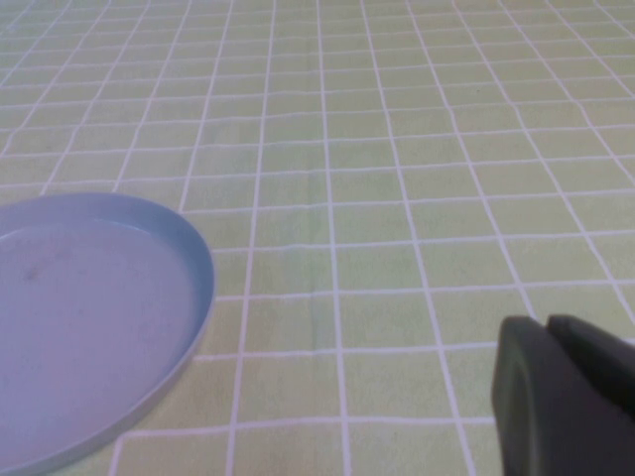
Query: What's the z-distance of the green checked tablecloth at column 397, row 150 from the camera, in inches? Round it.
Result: Maybe 17 inches.
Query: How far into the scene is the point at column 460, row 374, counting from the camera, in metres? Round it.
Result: Approximately 0.28 metres.
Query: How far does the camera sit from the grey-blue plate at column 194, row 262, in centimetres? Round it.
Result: I'd say 33 centimetres.
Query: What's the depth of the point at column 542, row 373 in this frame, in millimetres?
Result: About 92 millimetres.
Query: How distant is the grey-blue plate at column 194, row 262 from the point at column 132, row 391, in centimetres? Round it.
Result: Close to 8 centimetres.
